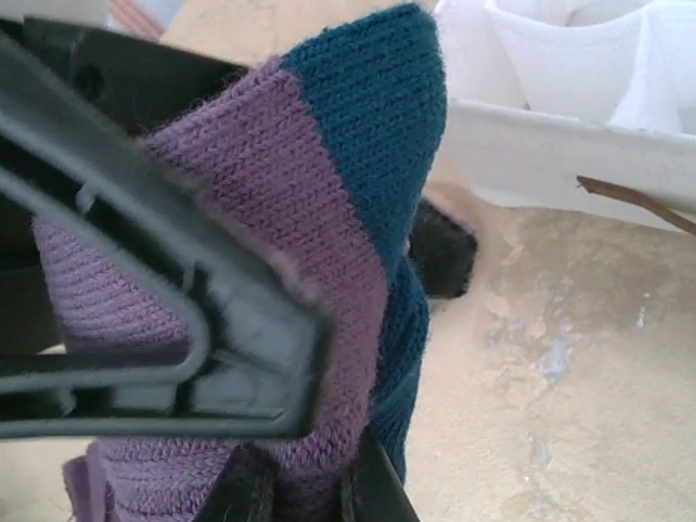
I wonder if the point at (x=567, y=487) is further away from the camera than the point at (x=170, y=409). -> Yes.
I want the one farther from the camera, the point at (x=461, y=234) or the point at (x=168, y=366). Tell me briefly. -> Farther: the point at (x=461, y=234)
Estimate, in the real 3D scene, the distance from the point at (x=171, y=195) to the point at (x=637, y=134). (in cm) Roughly is fine. Tell me briefly. -> Somewhere around 20 centimeters.
